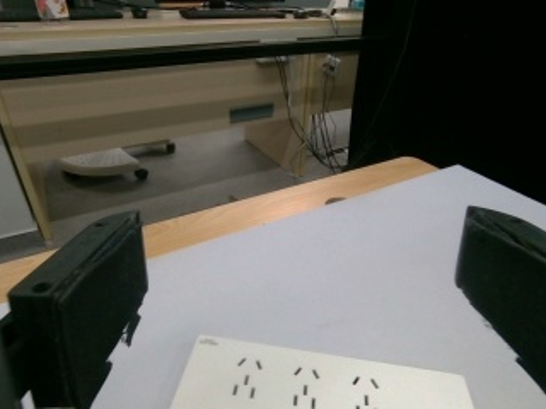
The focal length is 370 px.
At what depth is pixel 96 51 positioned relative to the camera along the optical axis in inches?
41.11

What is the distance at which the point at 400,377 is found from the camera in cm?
28.4

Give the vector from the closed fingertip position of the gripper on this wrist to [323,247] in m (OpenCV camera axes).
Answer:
(0.054, 0.047, 0.343)

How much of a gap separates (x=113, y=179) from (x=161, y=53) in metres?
1.00

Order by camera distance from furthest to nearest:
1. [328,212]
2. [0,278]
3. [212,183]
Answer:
[212,183]
[328,212]
[0,278]

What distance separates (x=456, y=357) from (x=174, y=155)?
196.9 cm

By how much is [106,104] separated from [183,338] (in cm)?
121.4

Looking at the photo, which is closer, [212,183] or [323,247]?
[323,247]

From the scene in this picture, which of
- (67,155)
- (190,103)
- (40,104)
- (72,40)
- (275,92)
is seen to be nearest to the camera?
(72,40)

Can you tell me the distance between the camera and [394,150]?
1647 millimetres

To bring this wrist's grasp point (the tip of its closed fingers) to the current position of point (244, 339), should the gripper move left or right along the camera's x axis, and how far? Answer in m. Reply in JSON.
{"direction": "left", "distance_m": 0.033}

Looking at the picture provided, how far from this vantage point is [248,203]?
0.57 metres

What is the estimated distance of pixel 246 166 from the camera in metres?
2.04

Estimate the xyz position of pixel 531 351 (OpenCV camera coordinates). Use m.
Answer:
(0.052, 0.030, 0.076)

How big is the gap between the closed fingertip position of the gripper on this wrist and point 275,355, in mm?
214

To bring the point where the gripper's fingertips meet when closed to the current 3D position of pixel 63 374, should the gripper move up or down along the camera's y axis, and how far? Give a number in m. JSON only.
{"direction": "down", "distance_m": 0.022}

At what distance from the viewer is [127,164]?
178.5 cm

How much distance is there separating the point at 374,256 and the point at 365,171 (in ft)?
0.90

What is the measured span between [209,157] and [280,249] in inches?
68.62

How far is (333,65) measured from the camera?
173.8cm

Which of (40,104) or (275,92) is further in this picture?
(275,92)

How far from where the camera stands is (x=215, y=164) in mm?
2049

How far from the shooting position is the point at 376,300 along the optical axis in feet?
1.26

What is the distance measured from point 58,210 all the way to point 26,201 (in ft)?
0.93

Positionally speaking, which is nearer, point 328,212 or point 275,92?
point 328,212

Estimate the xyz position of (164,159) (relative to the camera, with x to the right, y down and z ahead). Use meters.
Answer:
(-0.615, -0.257, 2.076)

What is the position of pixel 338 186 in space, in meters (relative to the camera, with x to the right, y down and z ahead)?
(0.110, -0.030, 0.627)
